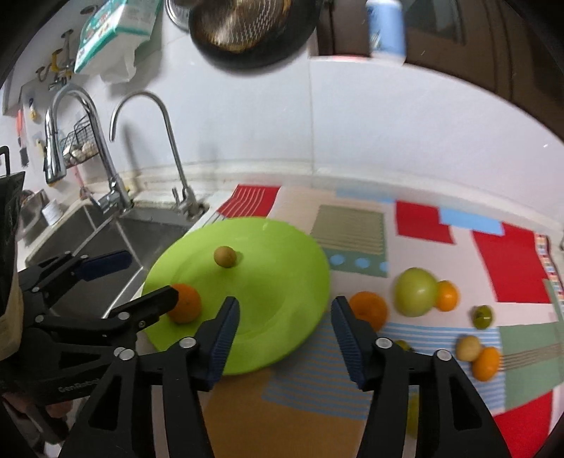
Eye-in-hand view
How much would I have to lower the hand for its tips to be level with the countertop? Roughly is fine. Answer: I'd estimate 8 centimetres.
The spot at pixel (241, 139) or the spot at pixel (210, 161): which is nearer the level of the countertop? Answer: The spot at pixel (210, 161) is lower.
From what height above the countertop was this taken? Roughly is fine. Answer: It's 19 centimetres up.
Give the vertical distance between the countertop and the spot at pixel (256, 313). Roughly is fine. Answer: It's 0 centimetres up.
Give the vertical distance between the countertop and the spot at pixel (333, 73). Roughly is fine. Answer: It's 22 centimetres up.
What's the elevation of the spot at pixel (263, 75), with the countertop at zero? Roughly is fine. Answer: Its height is 22 centimetres.
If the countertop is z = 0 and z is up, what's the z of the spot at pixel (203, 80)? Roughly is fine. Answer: It's 23 centimetres up.
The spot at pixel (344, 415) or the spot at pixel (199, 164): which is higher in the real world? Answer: It's the spot at pixel (199, 164).
